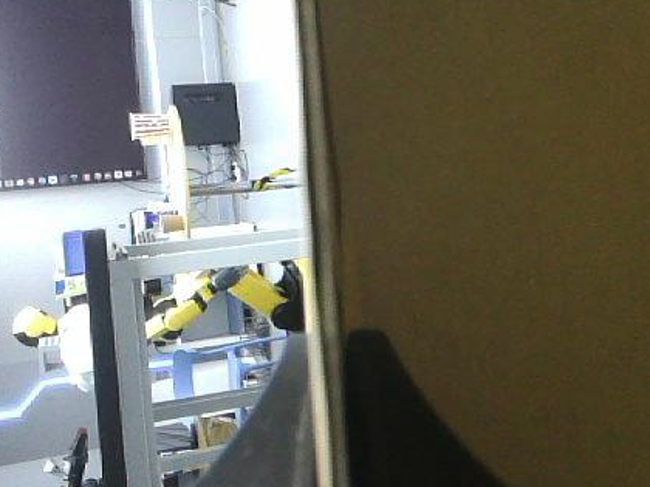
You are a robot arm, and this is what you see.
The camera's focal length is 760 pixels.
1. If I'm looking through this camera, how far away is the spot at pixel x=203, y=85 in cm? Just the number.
542
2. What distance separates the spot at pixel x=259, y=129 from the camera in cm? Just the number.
518
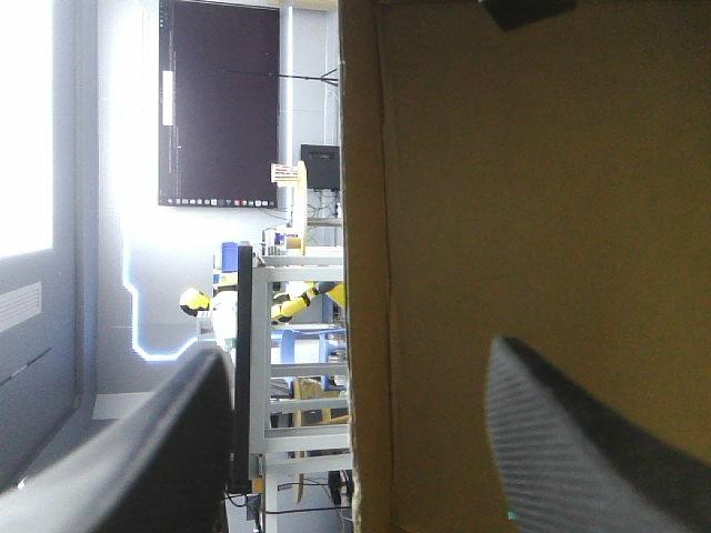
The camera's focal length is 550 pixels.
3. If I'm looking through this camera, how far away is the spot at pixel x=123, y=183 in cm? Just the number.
527
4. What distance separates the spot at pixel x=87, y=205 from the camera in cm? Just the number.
512
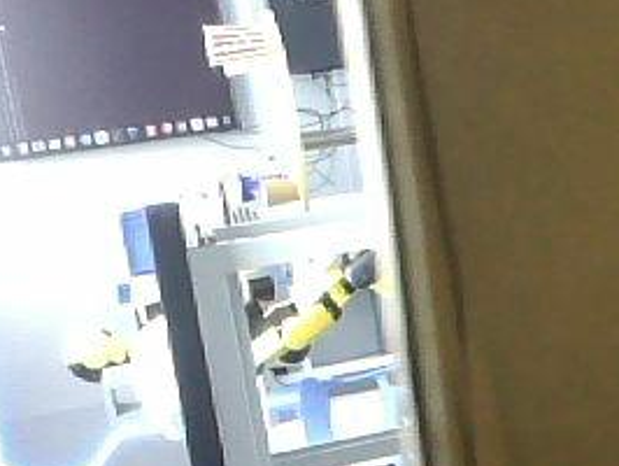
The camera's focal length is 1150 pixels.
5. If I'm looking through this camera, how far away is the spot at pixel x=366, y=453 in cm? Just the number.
271
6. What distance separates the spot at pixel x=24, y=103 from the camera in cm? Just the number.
542
